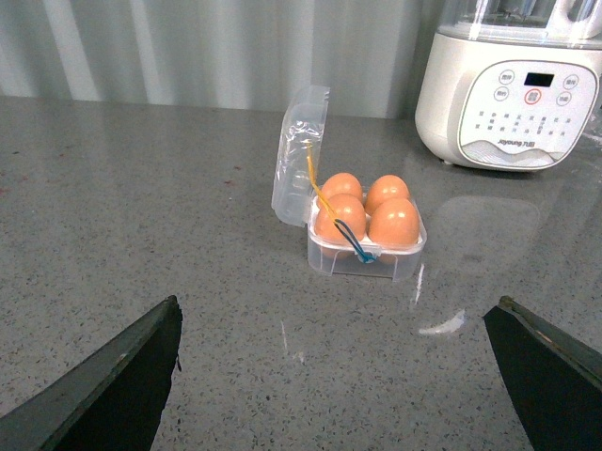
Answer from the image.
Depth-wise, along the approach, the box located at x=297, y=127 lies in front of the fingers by 20 centimetres.
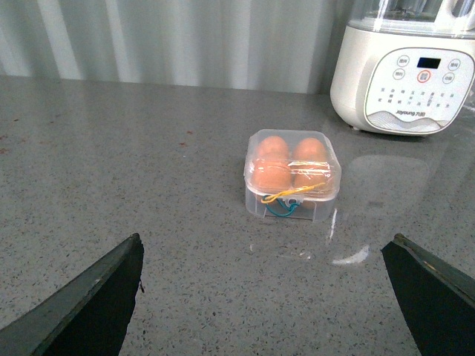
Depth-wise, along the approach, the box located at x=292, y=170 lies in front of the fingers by 19 centimetres.
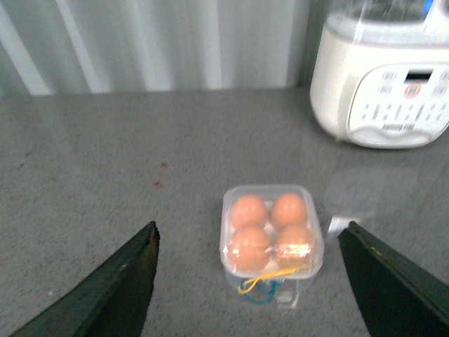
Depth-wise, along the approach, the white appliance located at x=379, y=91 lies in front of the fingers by 31 centimetres.
